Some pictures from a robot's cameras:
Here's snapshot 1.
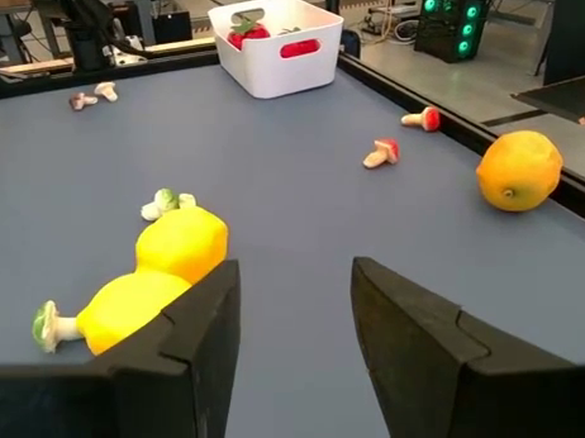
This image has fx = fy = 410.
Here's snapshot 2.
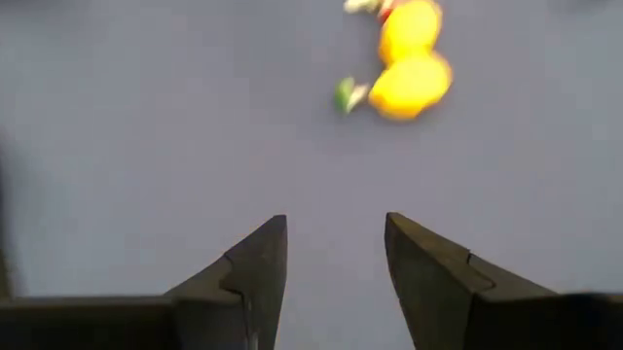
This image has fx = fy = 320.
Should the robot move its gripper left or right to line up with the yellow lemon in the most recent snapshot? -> Right
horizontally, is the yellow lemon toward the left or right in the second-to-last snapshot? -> Right
